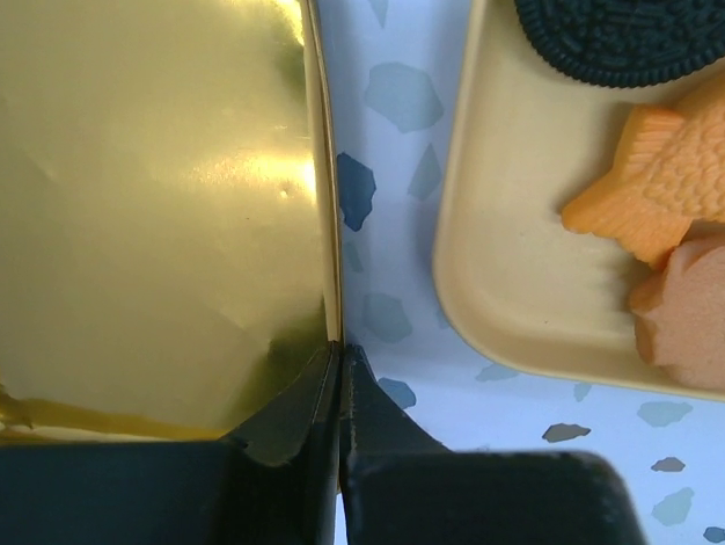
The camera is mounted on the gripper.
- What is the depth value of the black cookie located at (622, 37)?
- 8.3 centimeters
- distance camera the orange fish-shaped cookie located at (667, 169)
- 9.4 centimeters
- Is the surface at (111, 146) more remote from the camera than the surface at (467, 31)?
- Yes
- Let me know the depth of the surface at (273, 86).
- 11.2 centimeters
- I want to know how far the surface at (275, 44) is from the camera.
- 10.8 centimeters
